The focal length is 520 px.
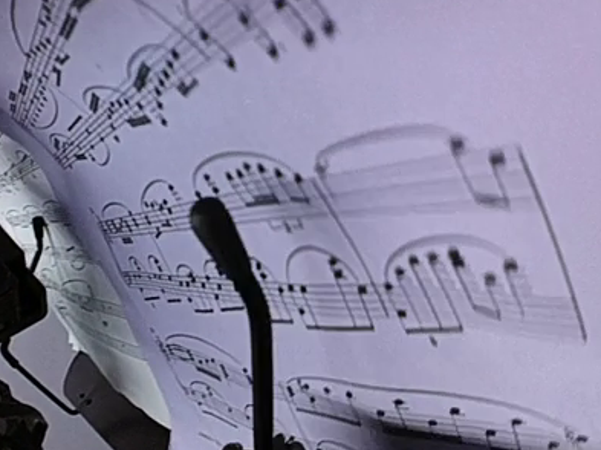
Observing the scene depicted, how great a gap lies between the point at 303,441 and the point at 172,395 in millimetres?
76

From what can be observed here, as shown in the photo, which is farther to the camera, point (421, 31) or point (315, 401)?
point (315, 401)

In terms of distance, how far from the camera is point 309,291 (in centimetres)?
9.2

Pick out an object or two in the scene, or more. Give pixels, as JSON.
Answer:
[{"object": "lavender page", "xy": [453, 61]}]

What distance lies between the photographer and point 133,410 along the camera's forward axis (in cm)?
25.0

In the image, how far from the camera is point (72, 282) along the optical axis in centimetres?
22.4

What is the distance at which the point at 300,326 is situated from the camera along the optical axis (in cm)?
10.0

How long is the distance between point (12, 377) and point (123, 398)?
25.90 inches

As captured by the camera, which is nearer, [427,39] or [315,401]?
[427,39]

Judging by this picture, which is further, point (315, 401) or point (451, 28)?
point (315, 401)

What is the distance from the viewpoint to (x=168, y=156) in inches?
3.95

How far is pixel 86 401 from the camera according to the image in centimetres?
28.0

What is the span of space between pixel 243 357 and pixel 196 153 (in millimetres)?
56

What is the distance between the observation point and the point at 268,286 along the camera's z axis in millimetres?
100

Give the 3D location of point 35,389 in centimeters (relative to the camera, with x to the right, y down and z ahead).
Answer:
(-45.0, 29.1, 79.1)

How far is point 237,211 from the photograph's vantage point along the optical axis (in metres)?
0.09

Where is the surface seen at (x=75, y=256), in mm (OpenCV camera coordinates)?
(-94, 14, 205)

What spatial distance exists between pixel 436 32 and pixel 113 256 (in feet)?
0.42
